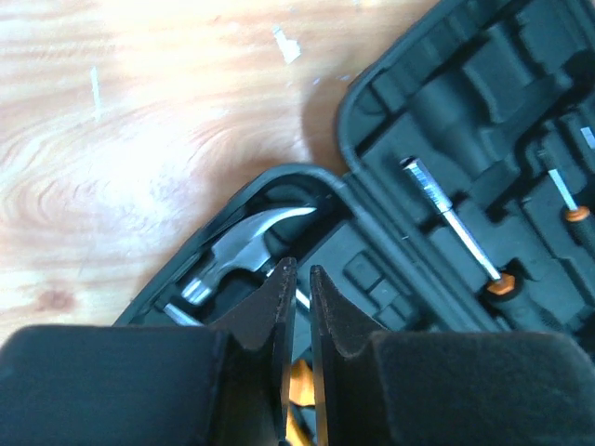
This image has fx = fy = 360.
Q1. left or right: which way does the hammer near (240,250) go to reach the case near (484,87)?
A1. right

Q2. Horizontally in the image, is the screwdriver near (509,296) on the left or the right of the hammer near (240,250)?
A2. right

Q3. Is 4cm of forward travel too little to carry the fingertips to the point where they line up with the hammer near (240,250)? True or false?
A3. false

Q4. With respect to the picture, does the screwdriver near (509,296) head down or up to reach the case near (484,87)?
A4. up

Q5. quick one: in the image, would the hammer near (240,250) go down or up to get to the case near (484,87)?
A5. up

